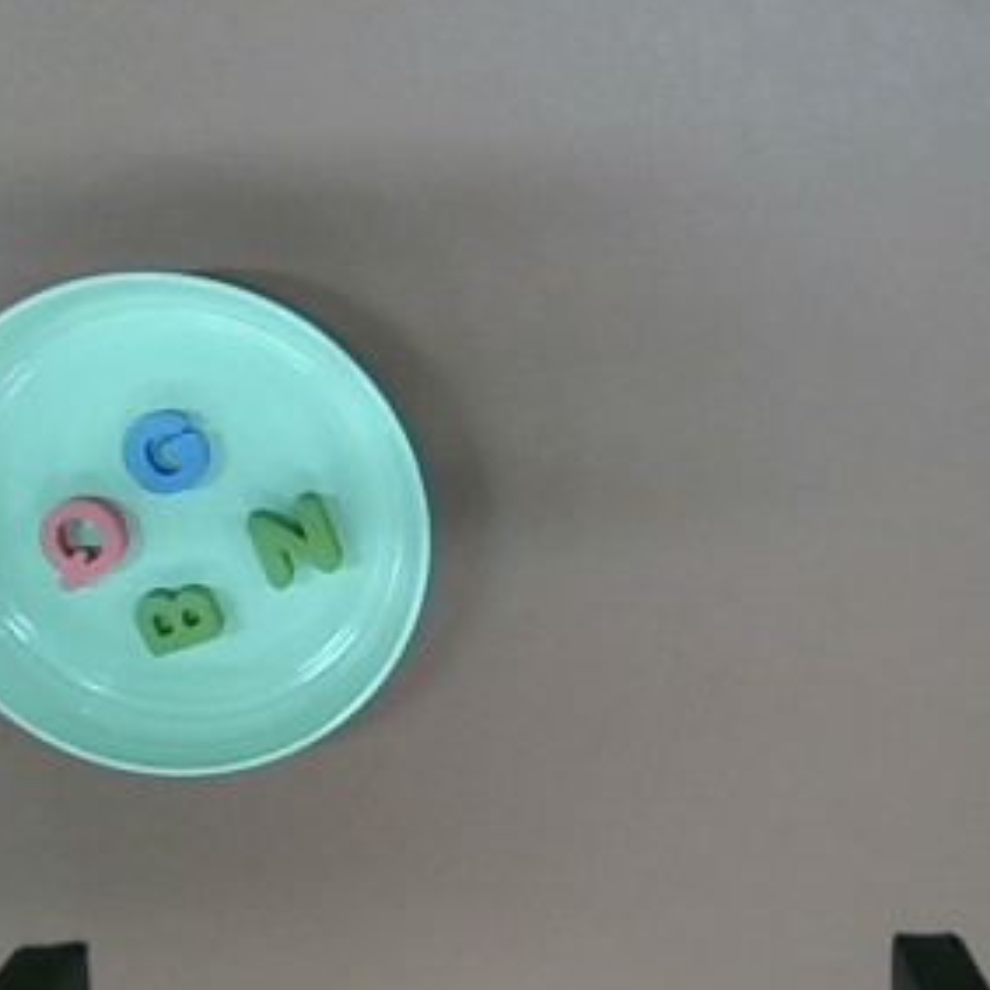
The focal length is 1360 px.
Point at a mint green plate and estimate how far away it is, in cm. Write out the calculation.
Position in the image: (26, 418)
Endpoints: (164, 274), (164, 771)
Span in the image = 771 − 274 = 497 px
Physical span ≈ 19.6 cm
Distance = focal length × physical span ÷ span in the image = 1360 × 19.6 ÷ 497 = 53.6 cm
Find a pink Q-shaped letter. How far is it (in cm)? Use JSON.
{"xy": [89, 540], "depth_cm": 52.8}
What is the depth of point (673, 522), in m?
0.54
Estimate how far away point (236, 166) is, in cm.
49.7
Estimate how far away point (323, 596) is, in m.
0.54
